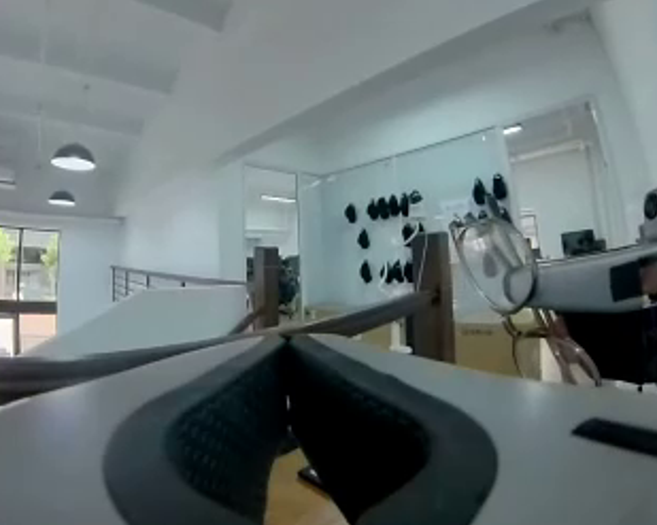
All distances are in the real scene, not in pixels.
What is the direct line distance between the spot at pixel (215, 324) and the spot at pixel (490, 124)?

3.16 meters

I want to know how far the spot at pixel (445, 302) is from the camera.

1.52 meters

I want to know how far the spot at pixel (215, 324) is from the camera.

2.23 meters

